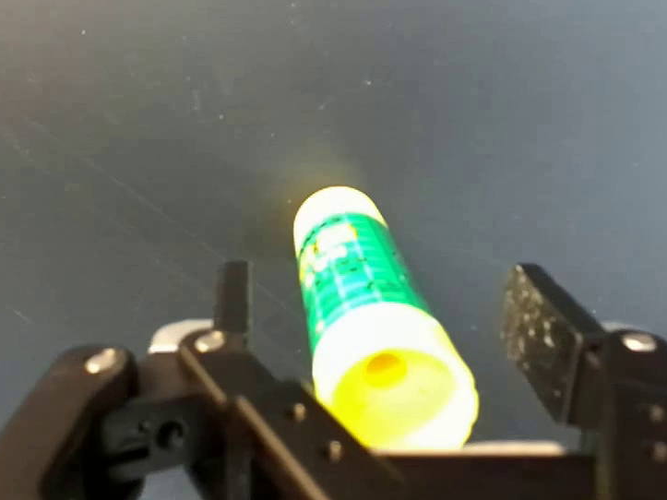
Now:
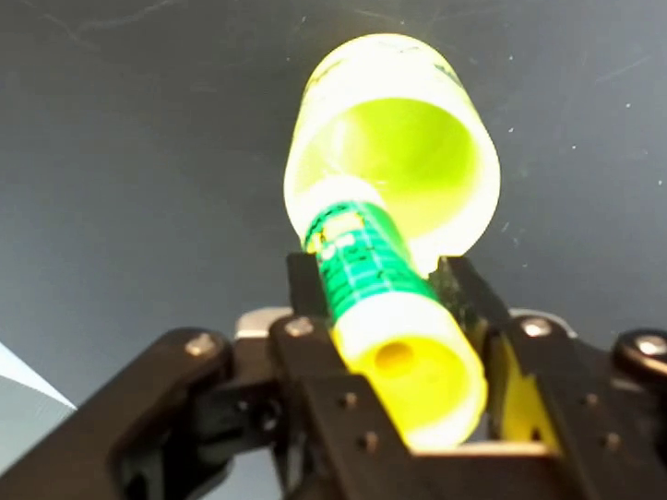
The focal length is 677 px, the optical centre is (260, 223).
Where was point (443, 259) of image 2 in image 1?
moved
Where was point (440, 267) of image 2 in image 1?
moved
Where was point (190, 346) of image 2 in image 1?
on the gripper
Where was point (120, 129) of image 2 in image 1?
out of view
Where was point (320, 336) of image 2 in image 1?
on the gripper
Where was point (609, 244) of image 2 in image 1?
out of view
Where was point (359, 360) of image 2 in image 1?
moved
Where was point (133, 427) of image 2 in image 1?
on the gripper
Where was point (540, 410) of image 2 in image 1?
on the gripper
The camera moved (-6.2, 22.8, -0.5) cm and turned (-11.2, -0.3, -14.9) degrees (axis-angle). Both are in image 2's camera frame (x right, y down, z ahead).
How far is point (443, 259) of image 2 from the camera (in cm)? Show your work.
In image 1: it moved, so can't triangulate
Depth: about 16.4 cm
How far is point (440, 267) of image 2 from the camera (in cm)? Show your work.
In image 1: it moved, so can't triangulate
Depth: about 16.3 cm
